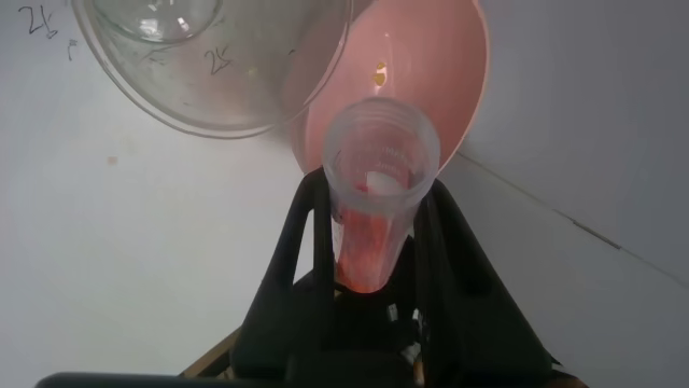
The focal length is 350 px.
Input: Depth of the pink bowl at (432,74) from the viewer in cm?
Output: 26.4 cm
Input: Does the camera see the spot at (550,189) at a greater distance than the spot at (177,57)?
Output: yep
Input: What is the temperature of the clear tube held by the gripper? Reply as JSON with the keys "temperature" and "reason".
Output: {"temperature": null, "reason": "A photo can't show how warm or cold the tube is, so I can't tell."}
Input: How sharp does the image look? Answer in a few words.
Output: Somewhat soft and blurry.
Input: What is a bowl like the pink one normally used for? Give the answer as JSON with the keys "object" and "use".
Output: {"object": "pink bowl", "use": "holding food or other small items"}
